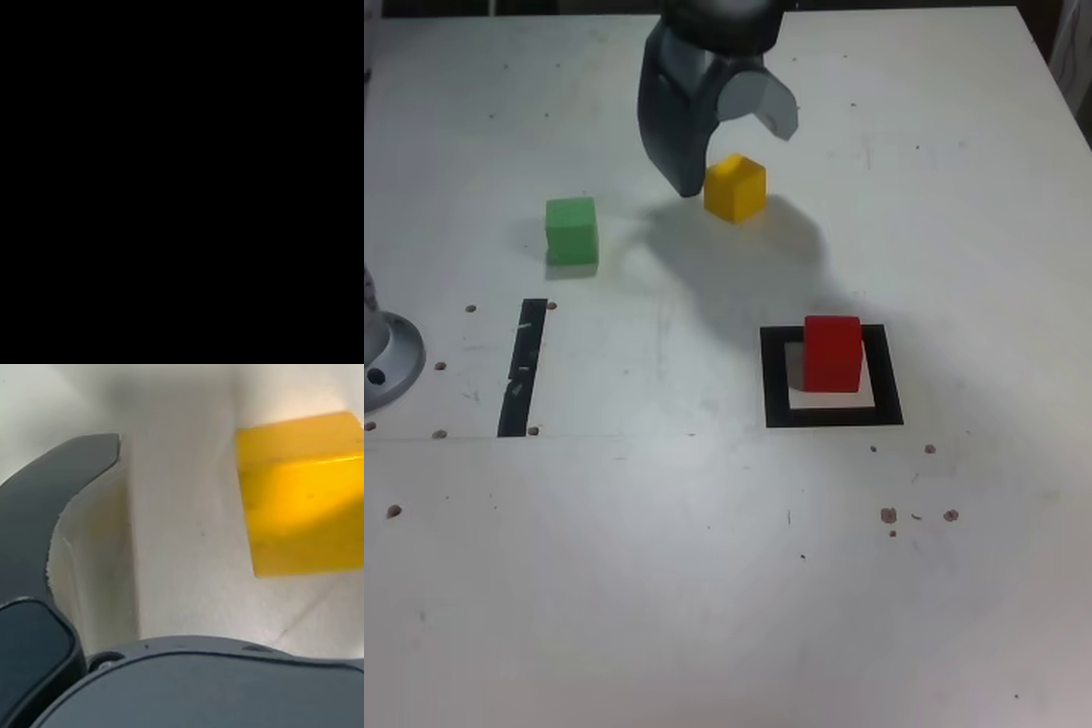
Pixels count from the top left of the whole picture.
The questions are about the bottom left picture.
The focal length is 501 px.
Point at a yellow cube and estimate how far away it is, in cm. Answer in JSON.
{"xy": [308, 493], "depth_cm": 14.9}
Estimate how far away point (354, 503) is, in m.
0.15
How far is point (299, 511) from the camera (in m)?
0.15
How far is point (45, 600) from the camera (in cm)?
7.3
